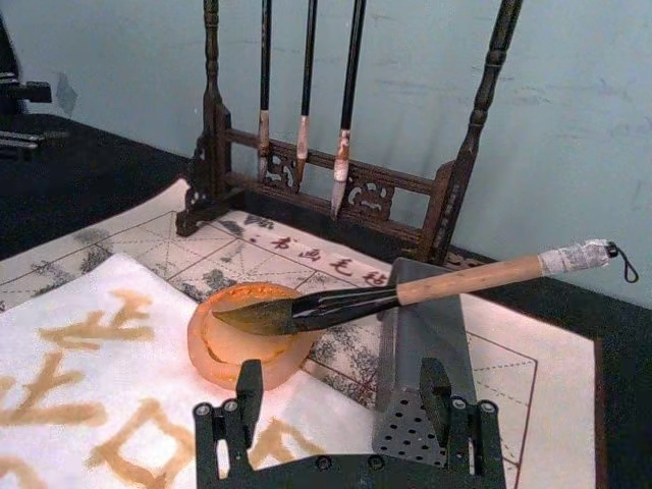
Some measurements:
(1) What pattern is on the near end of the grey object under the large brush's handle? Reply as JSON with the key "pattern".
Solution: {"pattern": "small dark dots or holes"}
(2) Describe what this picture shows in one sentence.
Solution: A robot gripper faces a calligraphy setup with a large brush resting across a round orange dish and a grey object, beside paper with yellowish-brown brush strokes and a dark wooden stand holding more brushes.
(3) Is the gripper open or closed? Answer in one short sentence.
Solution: The gripper is open.
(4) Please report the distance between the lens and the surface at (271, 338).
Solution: 28.5cm.
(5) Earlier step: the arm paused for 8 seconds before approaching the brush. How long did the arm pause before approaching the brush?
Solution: 8 seconds
